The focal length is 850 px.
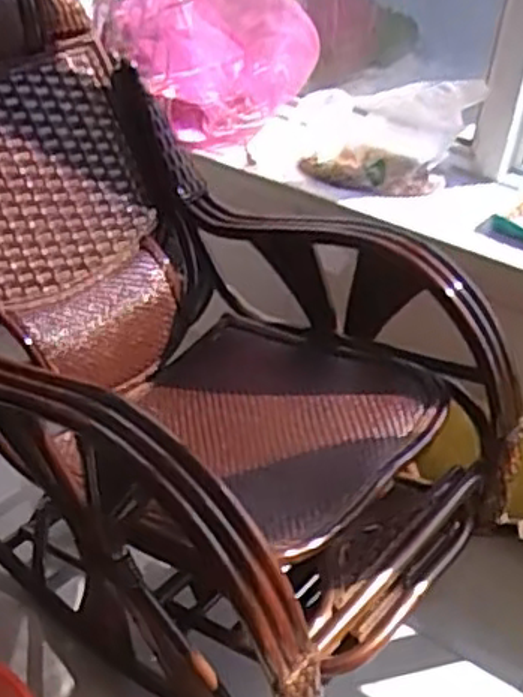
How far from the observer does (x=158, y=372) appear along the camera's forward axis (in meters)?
1.39

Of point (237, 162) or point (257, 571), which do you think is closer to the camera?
point (257, 571)

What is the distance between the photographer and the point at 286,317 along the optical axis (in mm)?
1506

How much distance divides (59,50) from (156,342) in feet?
1.49

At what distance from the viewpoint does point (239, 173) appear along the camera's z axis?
5.359ft

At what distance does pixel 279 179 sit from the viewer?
5.288 feet

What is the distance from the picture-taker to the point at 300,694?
98.5 cm

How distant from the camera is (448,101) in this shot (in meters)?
1.55

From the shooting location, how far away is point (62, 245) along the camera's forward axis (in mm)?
1333

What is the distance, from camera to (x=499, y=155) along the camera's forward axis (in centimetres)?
157.4

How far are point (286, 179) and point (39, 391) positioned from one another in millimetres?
762

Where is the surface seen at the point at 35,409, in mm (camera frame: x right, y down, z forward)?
(-276, 75, 1017)

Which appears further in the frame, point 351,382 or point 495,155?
point 495,155

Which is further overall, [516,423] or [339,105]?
[339,105]

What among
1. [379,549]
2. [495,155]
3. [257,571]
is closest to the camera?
[257,571]

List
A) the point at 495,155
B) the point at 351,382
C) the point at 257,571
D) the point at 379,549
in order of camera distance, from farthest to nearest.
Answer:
1. the point at 495,155
2. the point at 351,382
3. the point at 379,549
4. the point at 257,571

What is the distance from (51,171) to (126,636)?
746 millimetres

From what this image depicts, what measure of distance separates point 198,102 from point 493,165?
1.760ft

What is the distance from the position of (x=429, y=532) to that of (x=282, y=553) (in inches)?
11.60

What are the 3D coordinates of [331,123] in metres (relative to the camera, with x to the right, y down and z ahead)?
(0.127, -0.413, 1.659)

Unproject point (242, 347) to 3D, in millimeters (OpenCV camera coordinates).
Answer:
(-35, 0, 1482)

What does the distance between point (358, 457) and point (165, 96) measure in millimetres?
776

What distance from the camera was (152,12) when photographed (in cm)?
160.7
